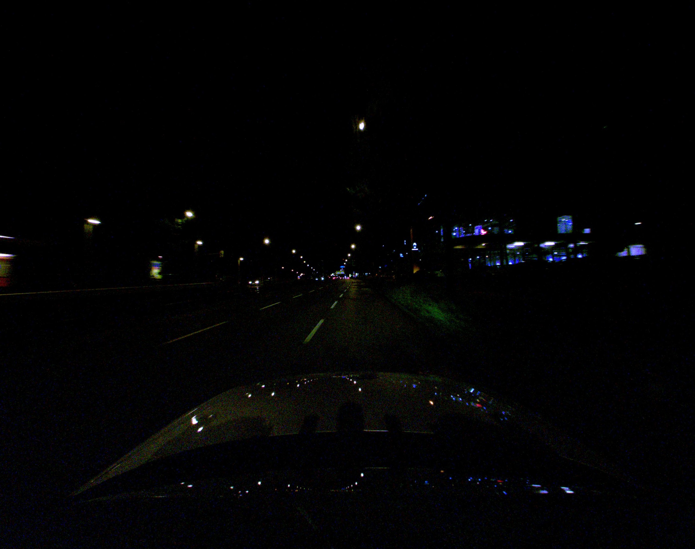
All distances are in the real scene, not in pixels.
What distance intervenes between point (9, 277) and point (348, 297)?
1653 cm

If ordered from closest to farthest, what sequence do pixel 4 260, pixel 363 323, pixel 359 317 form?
pixel 363 323, pixel 359 317, pixel 4 260

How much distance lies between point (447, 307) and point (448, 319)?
1.44m

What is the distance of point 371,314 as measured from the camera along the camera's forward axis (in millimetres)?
9831

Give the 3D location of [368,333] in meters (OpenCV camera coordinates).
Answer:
(0.40, 1.52, 6.58)

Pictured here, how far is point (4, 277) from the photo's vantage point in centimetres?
1209

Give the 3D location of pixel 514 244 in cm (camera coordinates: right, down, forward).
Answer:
(2742, -478, 4403)

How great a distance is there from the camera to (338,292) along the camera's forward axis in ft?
71.6

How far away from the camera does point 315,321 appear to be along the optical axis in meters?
8.44

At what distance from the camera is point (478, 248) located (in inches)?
1916

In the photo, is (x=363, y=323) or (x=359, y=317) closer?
(x=363, y=323)

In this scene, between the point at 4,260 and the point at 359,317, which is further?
the point at 4,260

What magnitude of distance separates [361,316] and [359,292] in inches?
489

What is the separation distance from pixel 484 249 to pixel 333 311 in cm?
4368

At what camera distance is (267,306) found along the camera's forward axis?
1259cm

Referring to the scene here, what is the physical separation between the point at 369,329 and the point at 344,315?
99.3 inches

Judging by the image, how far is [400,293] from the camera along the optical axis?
13.3 metres

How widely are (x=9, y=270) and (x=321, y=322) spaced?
51.6 ft

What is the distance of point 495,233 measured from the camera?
3657 cm

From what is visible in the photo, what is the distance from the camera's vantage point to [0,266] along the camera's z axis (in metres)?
11.9

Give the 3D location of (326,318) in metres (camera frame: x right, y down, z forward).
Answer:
(-0.91, 1.56, 9.06)

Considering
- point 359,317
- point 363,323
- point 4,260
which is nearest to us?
point 363,323
